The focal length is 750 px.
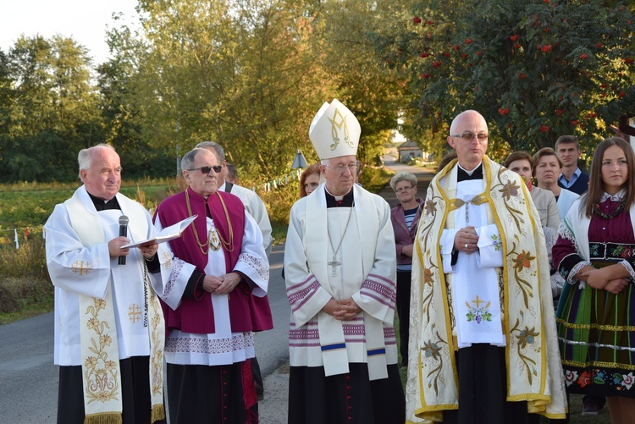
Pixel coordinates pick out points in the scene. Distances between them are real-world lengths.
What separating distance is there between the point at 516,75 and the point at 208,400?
7.19 m

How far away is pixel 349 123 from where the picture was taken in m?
5.46

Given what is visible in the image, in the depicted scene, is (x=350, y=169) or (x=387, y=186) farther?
(x=387, y=186)

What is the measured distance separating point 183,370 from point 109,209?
1.22 metres

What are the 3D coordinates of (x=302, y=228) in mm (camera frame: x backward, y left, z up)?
(-5242, 104, -119)

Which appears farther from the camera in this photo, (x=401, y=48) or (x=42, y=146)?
(x=42, y=146)

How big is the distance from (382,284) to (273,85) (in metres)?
19.8

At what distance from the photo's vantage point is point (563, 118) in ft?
34.5

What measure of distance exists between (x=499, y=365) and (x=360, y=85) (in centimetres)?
2742

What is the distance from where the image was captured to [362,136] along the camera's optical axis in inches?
1513

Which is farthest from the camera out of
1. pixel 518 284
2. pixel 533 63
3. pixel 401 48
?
pixel 401 48

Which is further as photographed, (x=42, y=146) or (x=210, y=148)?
(x=42, y=146)

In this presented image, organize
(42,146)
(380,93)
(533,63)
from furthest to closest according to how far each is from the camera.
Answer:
(42,146), (380,93), (533,63)

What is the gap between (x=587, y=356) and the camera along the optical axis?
484 cm

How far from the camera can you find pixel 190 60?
906 inches

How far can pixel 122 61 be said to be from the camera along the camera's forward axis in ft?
86.2

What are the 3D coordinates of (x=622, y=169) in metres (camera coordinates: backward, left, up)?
(-4.88, -1.99, 0.28)

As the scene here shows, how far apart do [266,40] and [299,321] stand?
19811 mm

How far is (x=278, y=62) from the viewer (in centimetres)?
2411

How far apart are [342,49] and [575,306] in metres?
19.8

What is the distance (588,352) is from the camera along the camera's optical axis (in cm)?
484

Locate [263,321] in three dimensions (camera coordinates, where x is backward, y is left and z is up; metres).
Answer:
(-5.43, 0.39, -0.79)

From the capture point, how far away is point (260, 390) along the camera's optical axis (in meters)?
6.61
